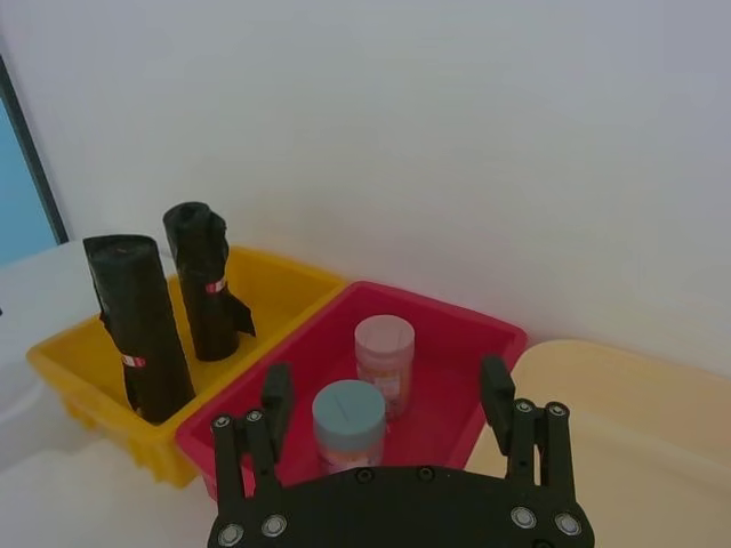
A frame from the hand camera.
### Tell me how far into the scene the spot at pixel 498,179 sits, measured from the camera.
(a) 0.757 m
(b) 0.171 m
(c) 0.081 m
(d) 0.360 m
d

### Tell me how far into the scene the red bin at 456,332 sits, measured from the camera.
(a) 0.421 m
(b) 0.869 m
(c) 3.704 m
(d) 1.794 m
a

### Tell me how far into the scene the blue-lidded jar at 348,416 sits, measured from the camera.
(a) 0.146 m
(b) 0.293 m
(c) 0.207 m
b

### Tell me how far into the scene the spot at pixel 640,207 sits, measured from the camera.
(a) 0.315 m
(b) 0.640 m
a

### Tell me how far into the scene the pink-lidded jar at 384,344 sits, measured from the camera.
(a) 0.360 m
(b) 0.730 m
a

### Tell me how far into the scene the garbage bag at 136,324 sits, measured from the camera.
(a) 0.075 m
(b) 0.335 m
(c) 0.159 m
b

